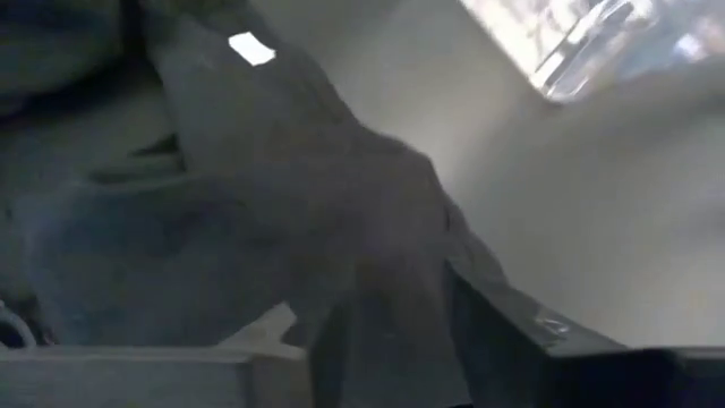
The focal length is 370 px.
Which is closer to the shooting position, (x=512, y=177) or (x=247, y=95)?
(x=247, y=95)

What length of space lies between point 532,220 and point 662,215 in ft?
0.425

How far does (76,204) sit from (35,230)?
0.074 feet

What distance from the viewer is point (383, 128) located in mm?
242

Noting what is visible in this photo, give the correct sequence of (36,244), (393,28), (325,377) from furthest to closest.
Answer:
(393,28)
(36,244)
(325,377)

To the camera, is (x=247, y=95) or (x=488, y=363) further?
(x=247, y=95)

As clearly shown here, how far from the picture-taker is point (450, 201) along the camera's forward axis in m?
0.247

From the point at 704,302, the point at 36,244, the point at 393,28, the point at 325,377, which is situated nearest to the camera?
the point at 325,377

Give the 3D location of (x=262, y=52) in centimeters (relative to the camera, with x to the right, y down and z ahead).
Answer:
(-5.9, -8.9, 20.9)

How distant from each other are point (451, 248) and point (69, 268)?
0.657 ft

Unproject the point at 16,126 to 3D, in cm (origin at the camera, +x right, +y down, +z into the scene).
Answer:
(-18.5, -4.3, 19.2)

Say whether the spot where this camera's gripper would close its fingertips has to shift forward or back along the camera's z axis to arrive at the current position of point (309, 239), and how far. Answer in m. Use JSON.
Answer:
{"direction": "forward", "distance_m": 0.091}

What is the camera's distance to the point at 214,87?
0.644 feet

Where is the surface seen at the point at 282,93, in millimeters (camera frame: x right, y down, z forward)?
(-47, -65, 207)

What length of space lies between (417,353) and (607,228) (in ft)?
0.645

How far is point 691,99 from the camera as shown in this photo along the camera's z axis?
0.315 meters

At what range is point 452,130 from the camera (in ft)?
0.836

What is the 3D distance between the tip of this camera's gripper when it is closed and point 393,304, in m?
0.104

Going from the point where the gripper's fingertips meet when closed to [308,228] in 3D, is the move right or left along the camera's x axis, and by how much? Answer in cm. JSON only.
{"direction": "left", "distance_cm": 4.1}

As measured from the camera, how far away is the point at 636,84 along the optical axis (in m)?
0.298

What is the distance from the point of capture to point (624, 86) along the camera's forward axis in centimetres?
29.5

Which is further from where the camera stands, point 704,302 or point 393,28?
point 704,302

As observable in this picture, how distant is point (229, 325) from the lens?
7.27 inches

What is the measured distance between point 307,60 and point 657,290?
1.086ft

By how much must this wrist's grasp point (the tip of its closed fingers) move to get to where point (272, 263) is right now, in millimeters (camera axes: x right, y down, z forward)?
(-60, 11, 85)

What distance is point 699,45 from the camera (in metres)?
0.318

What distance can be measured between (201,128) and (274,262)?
0.080 metres
